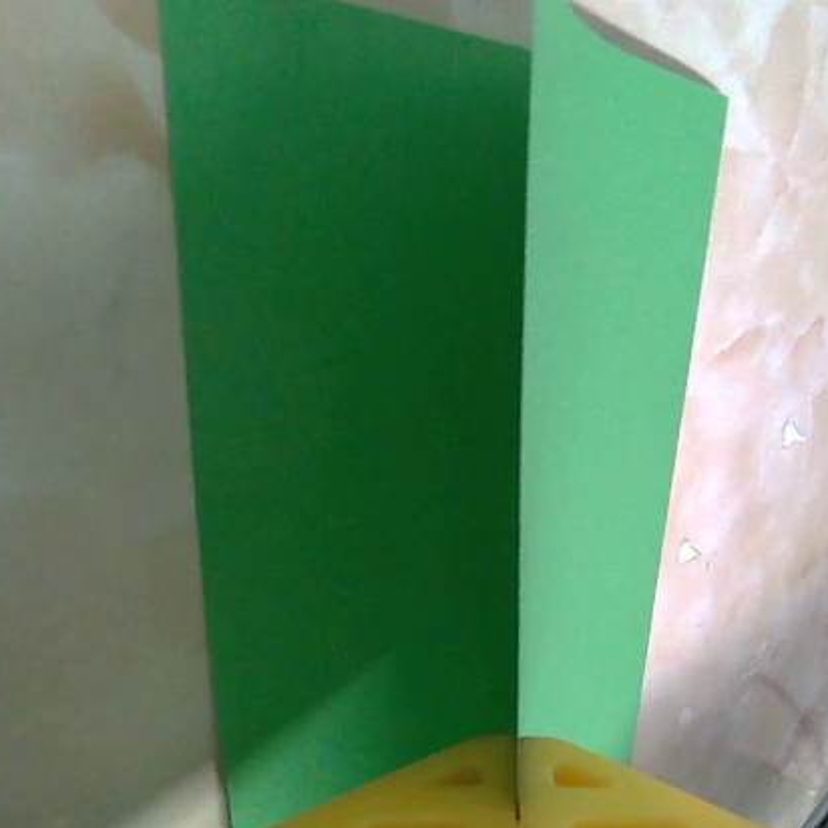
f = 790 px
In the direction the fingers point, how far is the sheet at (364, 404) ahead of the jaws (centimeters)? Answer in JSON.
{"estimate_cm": 1.7}
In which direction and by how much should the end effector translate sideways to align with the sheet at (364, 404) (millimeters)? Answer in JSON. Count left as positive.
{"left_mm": 18}
